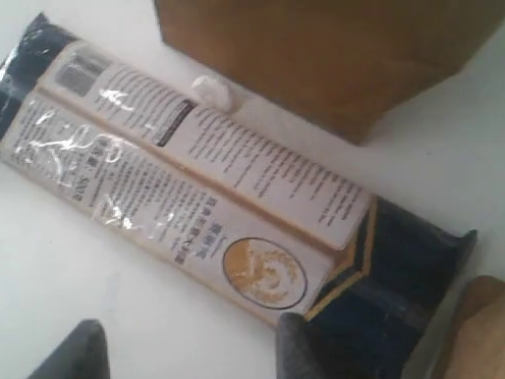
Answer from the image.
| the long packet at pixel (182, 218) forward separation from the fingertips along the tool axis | 15.8 centimeters |
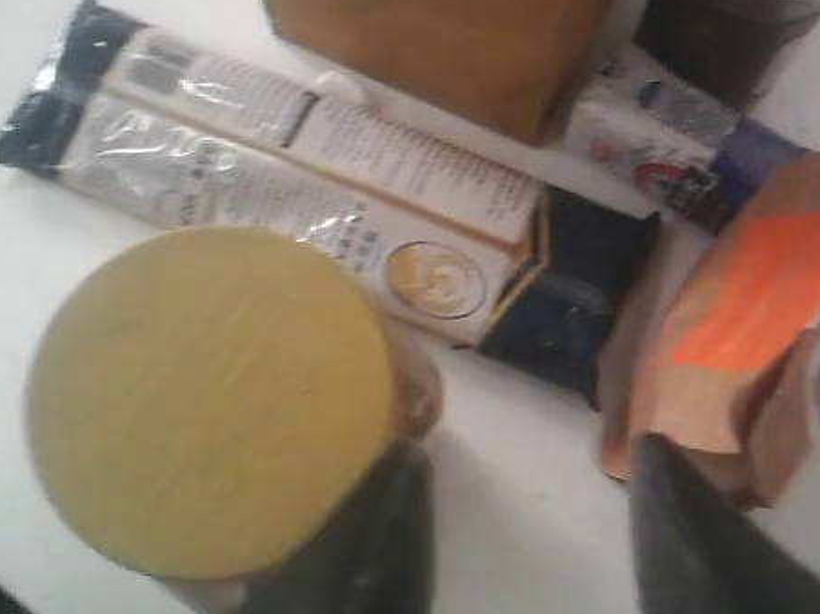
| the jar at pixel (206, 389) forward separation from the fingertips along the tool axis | 10.5 centimeters |
